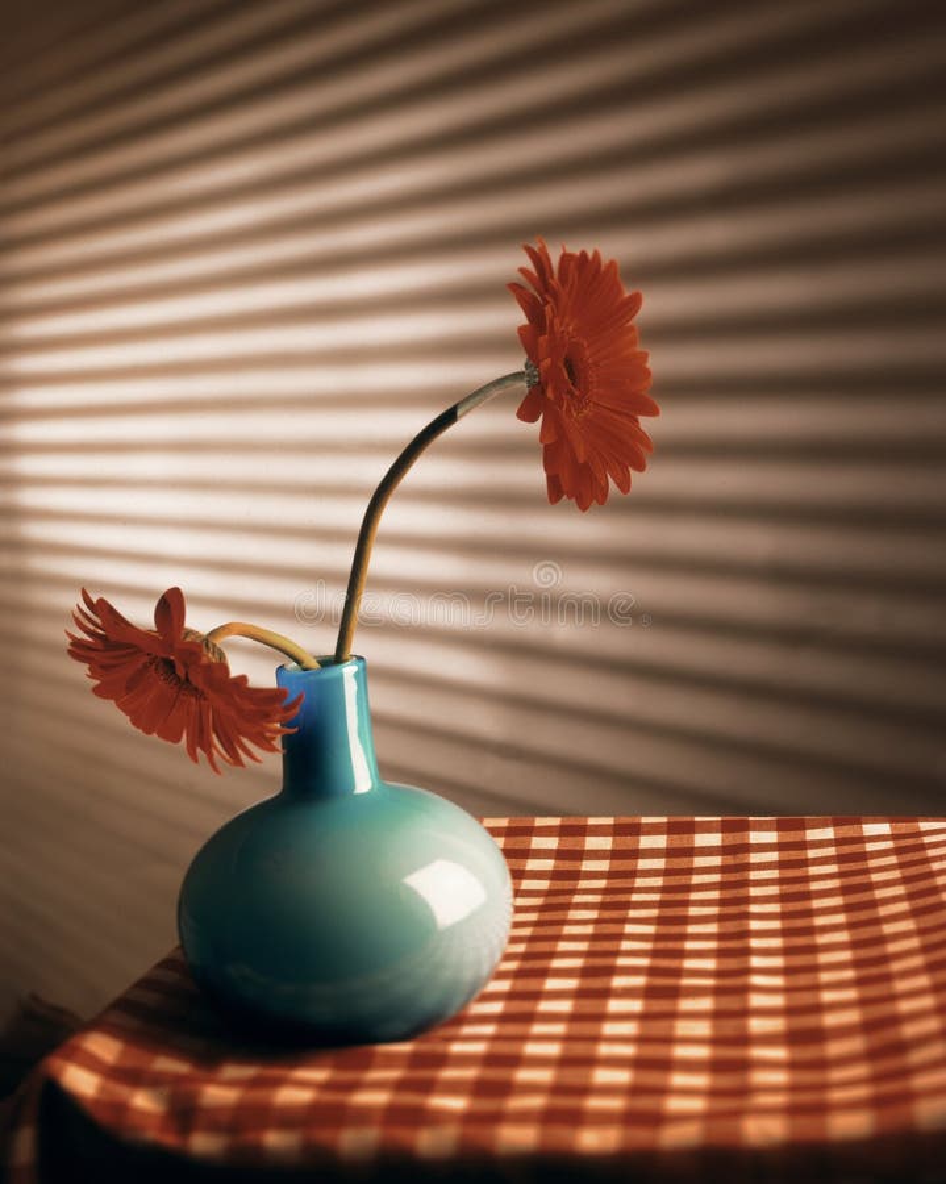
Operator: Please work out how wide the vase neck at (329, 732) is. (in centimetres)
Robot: I'd estimate 3.5 centimetres.
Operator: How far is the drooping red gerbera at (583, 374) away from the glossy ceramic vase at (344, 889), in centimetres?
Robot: 22.6 centimetres
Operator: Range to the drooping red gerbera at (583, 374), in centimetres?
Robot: Its depth is about 71.4 centimetres.
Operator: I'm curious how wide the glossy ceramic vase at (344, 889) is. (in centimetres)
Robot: 14.4 centimetres
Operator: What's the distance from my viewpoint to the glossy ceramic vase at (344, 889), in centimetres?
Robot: About 66.5 centimetres from the camera.
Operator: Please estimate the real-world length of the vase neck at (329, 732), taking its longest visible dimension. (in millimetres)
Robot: That's around 54 millimetres.
